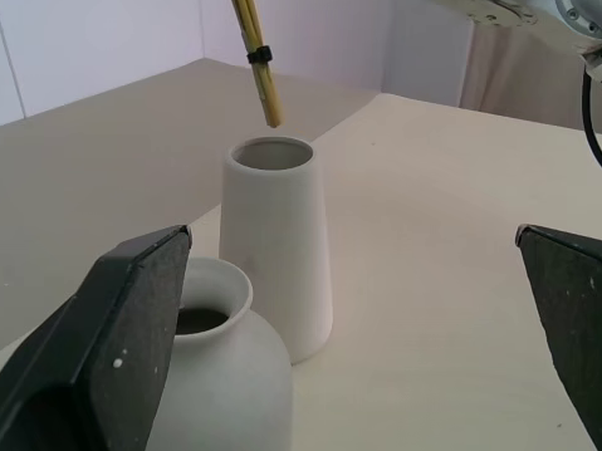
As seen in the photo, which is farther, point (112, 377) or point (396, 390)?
point (396, 390)

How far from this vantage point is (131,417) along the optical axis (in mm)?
71

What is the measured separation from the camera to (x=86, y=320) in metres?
0.065

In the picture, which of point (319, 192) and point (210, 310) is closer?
point (210, 310)

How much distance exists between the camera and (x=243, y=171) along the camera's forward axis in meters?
0.266

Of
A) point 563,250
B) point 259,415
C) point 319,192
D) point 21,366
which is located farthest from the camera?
point 319,192

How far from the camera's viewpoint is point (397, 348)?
13.49 inches

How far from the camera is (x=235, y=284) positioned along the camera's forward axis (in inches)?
7.75

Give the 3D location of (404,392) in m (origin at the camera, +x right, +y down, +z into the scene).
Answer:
(0.064, 0.105, 0.313)

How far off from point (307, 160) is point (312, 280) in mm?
75

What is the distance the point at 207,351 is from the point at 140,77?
0.774 meters

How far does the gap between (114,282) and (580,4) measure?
25.3 centimetres

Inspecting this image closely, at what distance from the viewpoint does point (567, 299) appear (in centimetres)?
8.5

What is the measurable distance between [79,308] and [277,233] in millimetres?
215

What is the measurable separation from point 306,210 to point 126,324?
21.9 centimetres

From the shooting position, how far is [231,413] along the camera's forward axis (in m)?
0.182

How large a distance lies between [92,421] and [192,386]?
0.117 metres

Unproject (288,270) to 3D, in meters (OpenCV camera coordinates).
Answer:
(-0.007, 0.026, 0.294)

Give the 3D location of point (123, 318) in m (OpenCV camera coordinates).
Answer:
(-0.024, 0.013, 0.068)

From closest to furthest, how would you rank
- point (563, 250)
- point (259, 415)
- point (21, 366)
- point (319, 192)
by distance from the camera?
point (21, 366), point (563, 250), point (259, 415), point (319, 192)

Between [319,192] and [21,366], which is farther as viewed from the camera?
[319,192]

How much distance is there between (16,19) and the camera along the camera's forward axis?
2.154ft

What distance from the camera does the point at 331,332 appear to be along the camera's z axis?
0.358 metres
